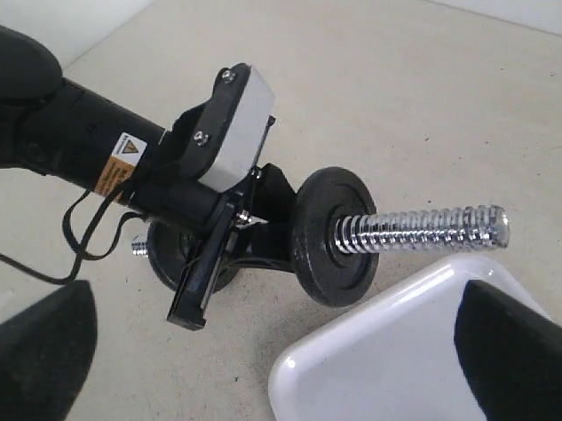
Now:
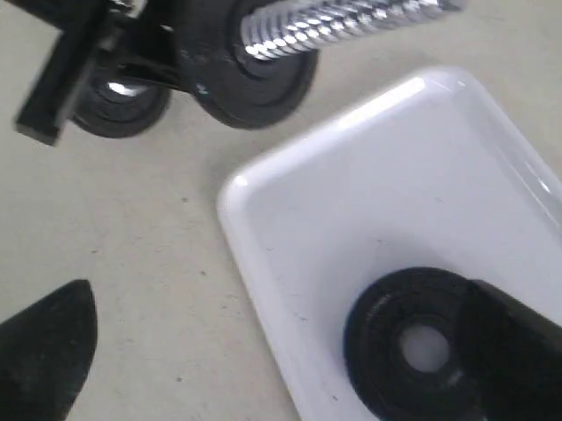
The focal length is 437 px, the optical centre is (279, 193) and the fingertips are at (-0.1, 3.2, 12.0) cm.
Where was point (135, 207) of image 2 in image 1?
[188, 384]
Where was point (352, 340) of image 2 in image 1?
out of view
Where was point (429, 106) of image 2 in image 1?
[463, 290]
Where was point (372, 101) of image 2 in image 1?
[413, 285]
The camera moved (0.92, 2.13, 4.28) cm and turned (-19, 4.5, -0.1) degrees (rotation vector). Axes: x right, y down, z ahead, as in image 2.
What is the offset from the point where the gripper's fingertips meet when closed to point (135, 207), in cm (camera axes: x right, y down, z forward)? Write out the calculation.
In image 1: (188, 384)
Lens distortion: small
Corrected for the turn = (188, 384) rotated by (19, -4.5, 0.1) degrees = (160, 230)
Disparity in x = 160 - 135 = 25 px
Pixels from centre = 160 - 279 = -119 px
Depth = (focal length * move right - pixels from centre * move ahead) / disparity = (437 * 0.92 - (-119) * 4.28) / 25 = (402.04 - (-509.32)) / 25 = 911.36 / 25 = 36.5 cm
Right of the camera = (x - centre x) * depth / focal length = (135 - 279) * 36.5 / 437 = -12.0 cm
Down from the camera = (y - centre y) * depth / focal length = (207 - 193) * 36.5 / 437 = 1.2 cm
Offset = (right, down, depth) - fingertips = (-12.0, 1.2, 36.5) - (-0.1, 3.2, 12.0) = (-11.9, -2.0, 24.5) cm
If I closed now, would that point be between the fingertips? no
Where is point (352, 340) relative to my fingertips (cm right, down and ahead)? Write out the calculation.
In image 1: out of view, so can't triangulate
Depth ~ 26.4 cm
Right of the camera = (x - centre x) * depth / focal length = (352 - 279) * 26.4 / 437 = 4.4 cm
Down from the camera = (y - centre y) * depth / focal length = (340 - 193) * 26.4 / 437 = 8.9 cm
Offset = (right, down, depth) - fingertips = (4.4, 8.9, 26.4) - (-0.1, 3.2, 12.0) = (4.5, 5.7, 14.4) cm
If I closed now, would that point be between the fingertips? no
